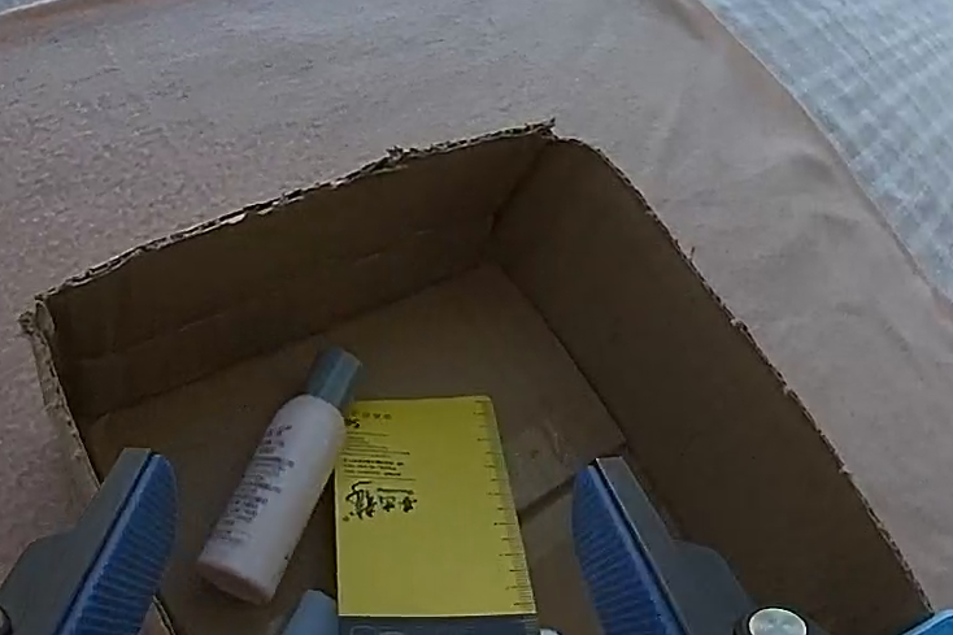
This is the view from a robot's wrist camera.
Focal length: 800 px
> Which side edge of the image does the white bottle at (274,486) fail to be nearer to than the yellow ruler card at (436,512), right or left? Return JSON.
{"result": "right"}
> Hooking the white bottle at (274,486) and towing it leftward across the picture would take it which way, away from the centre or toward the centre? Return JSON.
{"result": "away from the centre"}
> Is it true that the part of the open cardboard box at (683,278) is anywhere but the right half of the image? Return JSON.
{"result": "no"}
